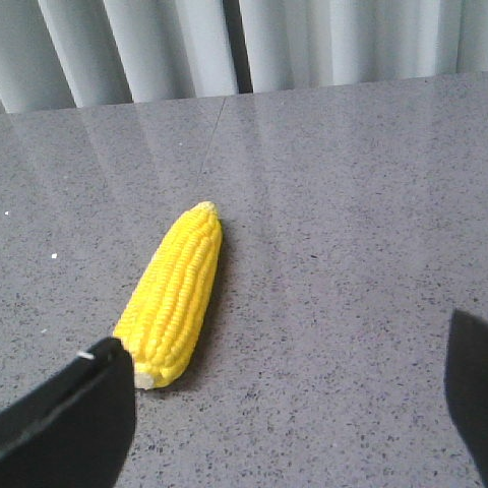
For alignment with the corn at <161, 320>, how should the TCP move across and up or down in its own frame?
Go 79 mm left and 88 mm down.
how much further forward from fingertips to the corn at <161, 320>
Approximately 171 mm.
